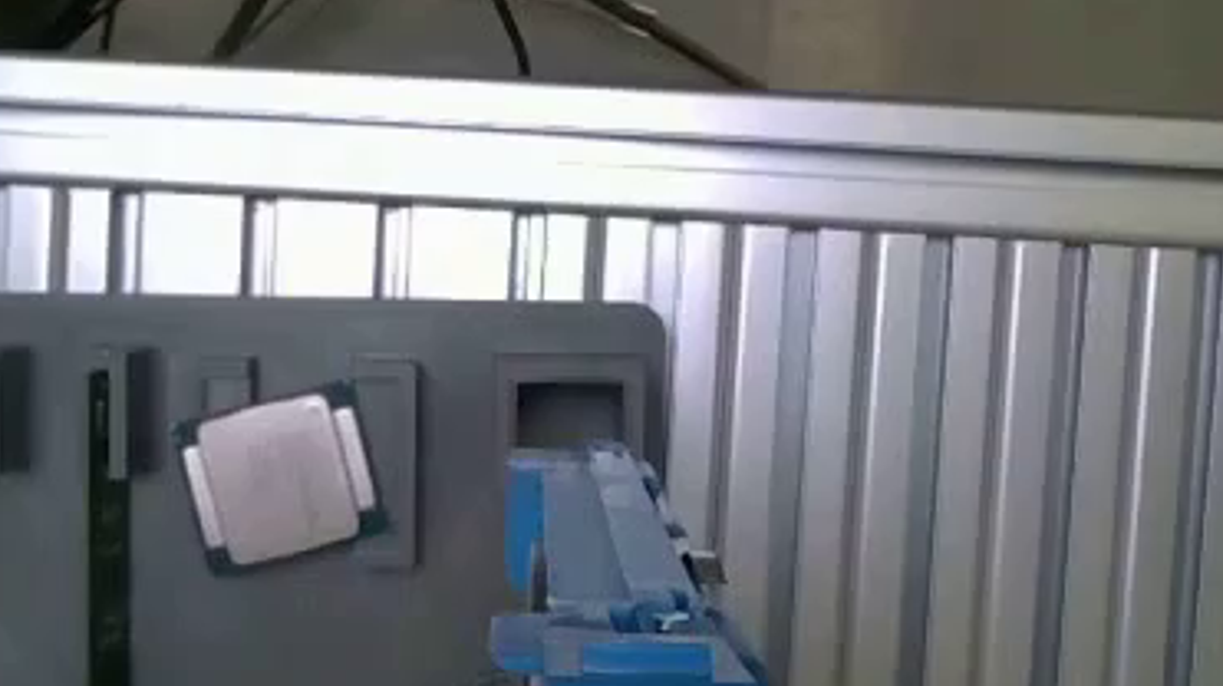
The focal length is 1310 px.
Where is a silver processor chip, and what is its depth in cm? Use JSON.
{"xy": [278, 479], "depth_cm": 36.4}
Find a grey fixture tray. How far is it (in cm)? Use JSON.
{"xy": [44, 664], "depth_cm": 37.2}
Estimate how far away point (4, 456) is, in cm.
36.3
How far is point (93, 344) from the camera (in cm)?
37.4
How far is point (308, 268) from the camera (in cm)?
38.6
